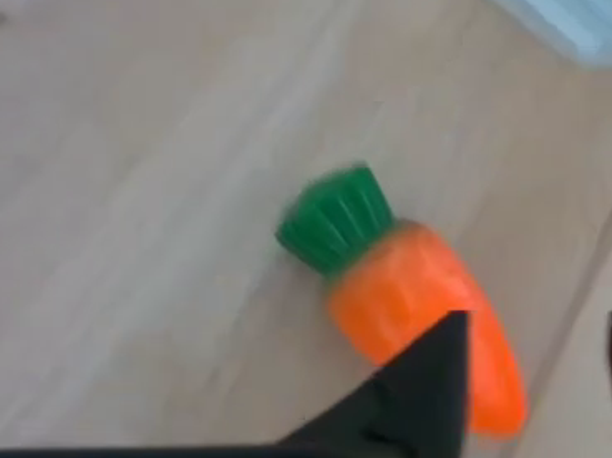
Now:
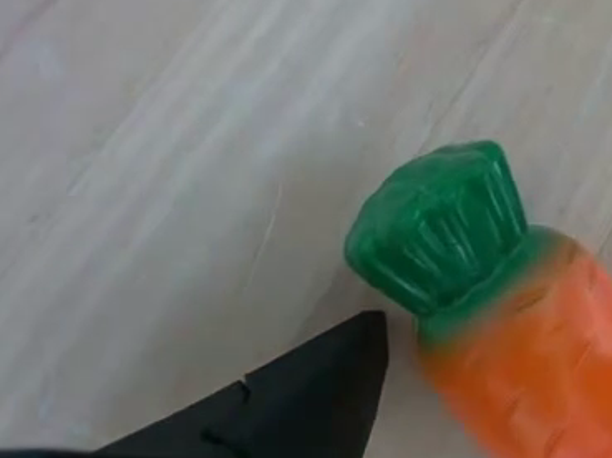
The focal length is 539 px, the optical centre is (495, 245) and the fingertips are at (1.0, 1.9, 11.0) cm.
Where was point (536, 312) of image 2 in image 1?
[387, 260]
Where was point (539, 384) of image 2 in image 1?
[389, 302]
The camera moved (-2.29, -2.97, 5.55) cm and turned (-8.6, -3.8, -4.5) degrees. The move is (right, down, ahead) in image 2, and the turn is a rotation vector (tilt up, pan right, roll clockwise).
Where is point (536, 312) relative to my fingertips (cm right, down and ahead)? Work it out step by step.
Match in image 1: (387, 260)
Lens distortion: small
Corrected for the turn = (387, 260) rotated by (8.6, 3.8, 4.5) degrees = (425, 172)
Shift in y = 172 - 312 = -140 px
Pixels from centre = 172 - 245 = -73 px
Depth = (focal length · move down - pixels from centre · move ahead) / shift = (539 · (-2.97) - (-73) · 5.55) / (-140) = (-1600.83 - (-405.15)) / (-140) = -1195.68 / (-140) = 8.5 cm
Right of the camera = (x - centre x) · depth / focal length = (536 - 495) · 8.5 / 539 = 0.6 cm
Down from the camera = (y - centre y) · depth / focal length = (312 - 245) · 8.5 / 539 = 1.1 cm
Offset = (right, down, depth) - fingertips = (0.6, 1.1, 8.5) - (1.0, 1.9, 11.0) = (-0.4, -0.8, -2.5) cm
Between the fingers? maybe
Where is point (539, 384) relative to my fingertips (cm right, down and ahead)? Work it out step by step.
Match in image 1: (389, 302)
Lens distortion: small
Corrected for the turn = (389, 302) rotated by (8.6, 3.8, 4.5) degrees = (425, 214)
Shift in y = 214 - 384 = -170 px
Pixels from centre = 214 - 245 = -31 px
Depth = (focal length · move down - pixels from centre · move ahead) / shift = (539 · (-2.97) - (-31) · 5.55) / (-170) = (-1600.83 - (-172.05)) / (-170) = -1428.78 / (-170) = 8.4 cm
Right of the camera = (x - centre x) · depth / focal length = (539 - 495) · 8.4 / 539 = 0.7 cm
Down from the camera = (y - centre y) · depth / focal length = (384 - 245) · 8.4 / 539 = 2.2 cm
Offset = (right, down, depth) - fingertips = (0.7, 2.2, 8.4) - (1.0, 1.9, 11.0) = (-0.3, 0.3, -2.6) cm
Between the fingers? yes
